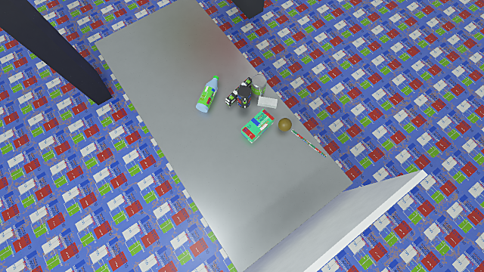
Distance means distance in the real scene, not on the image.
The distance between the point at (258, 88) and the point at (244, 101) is 9 centimeters.
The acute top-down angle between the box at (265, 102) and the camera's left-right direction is 11°.
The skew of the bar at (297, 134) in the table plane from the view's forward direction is 48°.
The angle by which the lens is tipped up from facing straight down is 19°.
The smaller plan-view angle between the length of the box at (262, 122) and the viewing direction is 46°.
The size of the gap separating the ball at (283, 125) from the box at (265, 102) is 8 centimeters.
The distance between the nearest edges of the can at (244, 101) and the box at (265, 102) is 4 centimeters.
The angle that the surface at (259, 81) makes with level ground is 2°.
